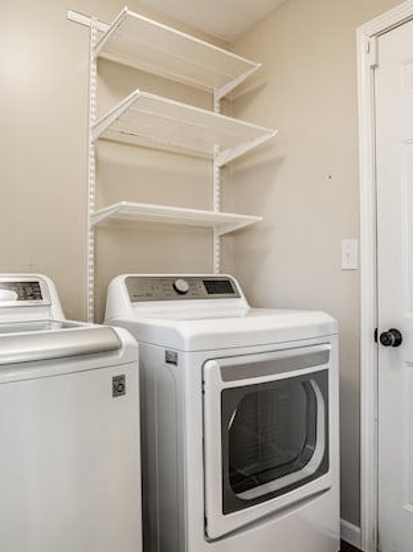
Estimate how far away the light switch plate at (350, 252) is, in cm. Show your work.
Endpoints: (349, 238), (349, 270)
Real span ≈ 13.2 cm
Apparent span = 270 − 238 = 32 px
Focal length ≈ 430 px
Distance = focal length × real span / apparent span = 430 × 13.2 / 32 = 177.4 cm
